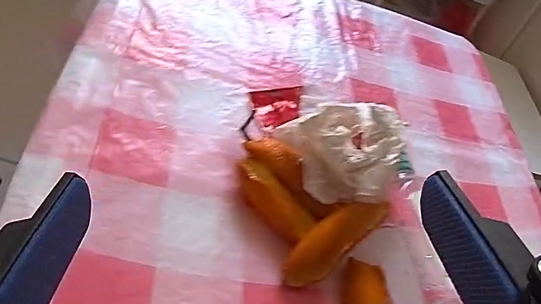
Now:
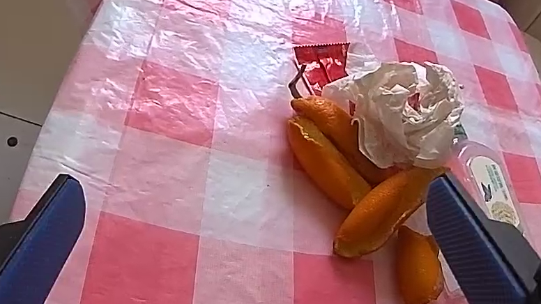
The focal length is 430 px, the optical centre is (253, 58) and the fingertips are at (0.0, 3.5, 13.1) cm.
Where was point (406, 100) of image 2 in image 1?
[349, 140]
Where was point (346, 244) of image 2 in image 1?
[292, 274]
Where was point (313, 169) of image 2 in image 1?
[262, 206]
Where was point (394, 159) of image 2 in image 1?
[338, 195]
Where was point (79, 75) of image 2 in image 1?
[47, 124]
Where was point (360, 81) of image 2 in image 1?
[304, 124]
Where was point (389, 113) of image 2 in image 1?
[331, 153]
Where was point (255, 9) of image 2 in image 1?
[213, 57]
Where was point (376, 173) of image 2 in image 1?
[320, 209]
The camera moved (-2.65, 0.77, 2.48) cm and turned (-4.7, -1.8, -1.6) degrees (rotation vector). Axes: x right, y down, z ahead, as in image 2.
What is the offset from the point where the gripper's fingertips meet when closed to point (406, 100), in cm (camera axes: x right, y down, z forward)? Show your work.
Same point in image 1: (349, 140)
Lens distortion: too large to triangulate
Estimated depth ~ 27.0 cm
Right of the camera ~ 10.1 cm
Down from the camera ~ 2.8 cm
Offset = (right, down, depth) - fingertips = (10.1, 2.8, 27.0) - (0.0, 3.5, 13.1) = (10.1, -0.7, 13.9) cm
Between the fingers? no
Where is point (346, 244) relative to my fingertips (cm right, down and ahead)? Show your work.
Same point in image 1: (292, 274)
Lens distortion: too large to triangulate
Estimated depth ~ 23.6 cm
Right of the camera ~ 5.6 cm
Down from the camera ~ 11.1 cm
Offset = (right, down, depth) - fingertips = (5.6, 11.1, 23.6) - (0.0, 3.5, 13.1) = (5.6, 7.6, 10.5) cm
Between the fingers? no
